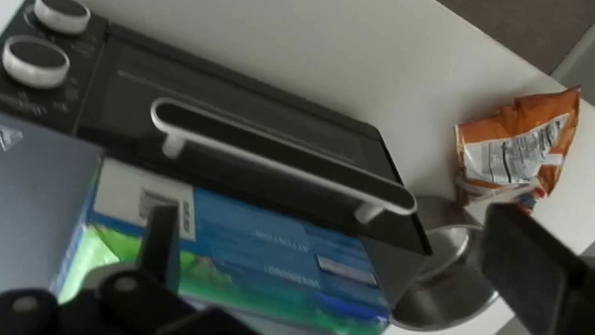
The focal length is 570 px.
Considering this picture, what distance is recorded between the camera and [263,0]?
51.7 cm

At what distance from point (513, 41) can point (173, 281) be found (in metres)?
1.470

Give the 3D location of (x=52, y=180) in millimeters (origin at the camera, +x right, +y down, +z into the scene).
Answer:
(-160, 8, 352)

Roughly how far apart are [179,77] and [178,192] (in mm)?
149

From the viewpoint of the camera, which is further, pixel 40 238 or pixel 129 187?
pixel 40 238

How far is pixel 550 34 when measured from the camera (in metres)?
1.470

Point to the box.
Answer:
(266, 261)

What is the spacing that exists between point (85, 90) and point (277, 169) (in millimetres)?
146

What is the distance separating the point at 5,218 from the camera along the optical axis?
14.19 inches

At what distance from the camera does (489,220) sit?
16.5 cm

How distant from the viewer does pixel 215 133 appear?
1.172 ft

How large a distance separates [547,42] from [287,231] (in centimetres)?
131.3

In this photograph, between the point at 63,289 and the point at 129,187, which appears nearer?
the point at 63,289

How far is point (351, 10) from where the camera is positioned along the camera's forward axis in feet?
1.776

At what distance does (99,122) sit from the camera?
0.363 metres

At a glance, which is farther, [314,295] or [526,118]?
[526,118]

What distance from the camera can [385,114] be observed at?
1.984 feet

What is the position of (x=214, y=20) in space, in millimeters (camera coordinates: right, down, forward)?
(-77, -136, 516)

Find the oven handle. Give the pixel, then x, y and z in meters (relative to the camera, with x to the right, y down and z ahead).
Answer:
(281,153), at (-0.011, -0.009, 0.377)
